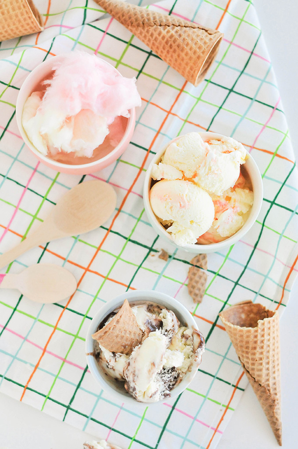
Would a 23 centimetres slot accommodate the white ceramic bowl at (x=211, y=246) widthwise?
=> Yes.
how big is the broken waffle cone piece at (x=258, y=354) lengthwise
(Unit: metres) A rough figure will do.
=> 0.13 metres.
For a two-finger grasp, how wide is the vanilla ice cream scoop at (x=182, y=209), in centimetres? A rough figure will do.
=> 5 centimetres.
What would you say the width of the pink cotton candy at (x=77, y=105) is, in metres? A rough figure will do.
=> 0.08 metres.
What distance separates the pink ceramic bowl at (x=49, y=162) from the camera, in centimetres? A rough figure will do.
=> 51 centimetres.
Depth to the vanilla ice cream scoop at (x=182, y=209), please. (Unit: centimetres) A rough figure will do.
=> 48 centimetres.
